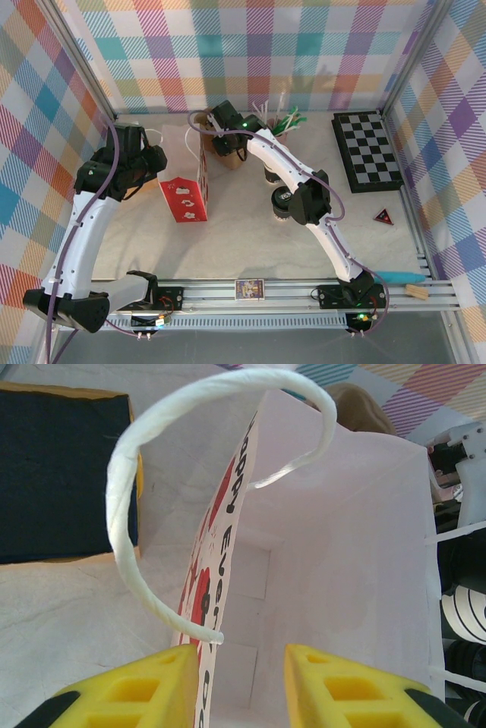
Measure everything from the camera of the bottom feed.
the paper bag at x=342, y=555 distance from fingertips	180 mm
